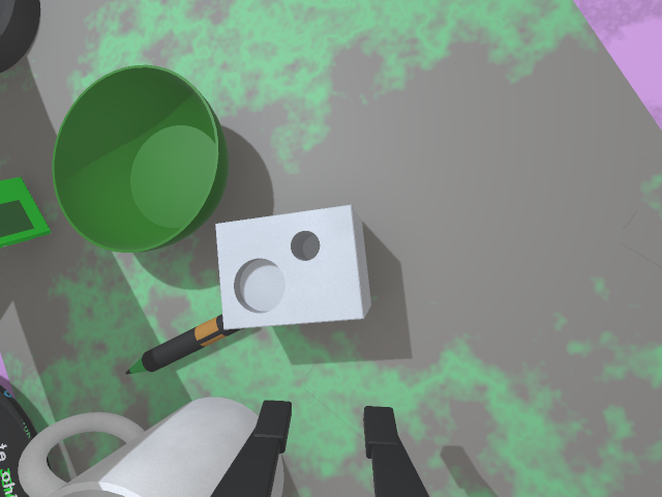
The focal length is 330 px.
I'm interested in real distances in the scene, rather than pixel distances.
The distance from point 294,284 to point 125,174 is 15.5 cm.
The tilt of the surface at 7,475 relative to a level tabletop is 0 deg.
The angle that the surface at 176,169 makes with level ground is 0 deg.
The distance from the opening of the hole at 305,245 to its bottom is 2.1 cm.
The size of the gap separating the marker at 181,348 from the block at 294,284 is 0.6 cm.
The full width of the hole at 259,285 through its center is 2.5 cm.
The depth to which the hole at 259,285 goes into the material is 0.6 cm.
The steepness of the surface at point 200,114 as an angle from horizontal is 59 deg.
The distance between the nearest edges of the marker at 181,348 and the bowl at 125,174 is 5.0 cm.
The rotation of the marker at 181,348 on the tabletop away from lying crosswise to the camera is 26 deg.
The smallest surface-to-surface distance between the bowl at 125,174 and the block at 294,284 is 1.6 cm.
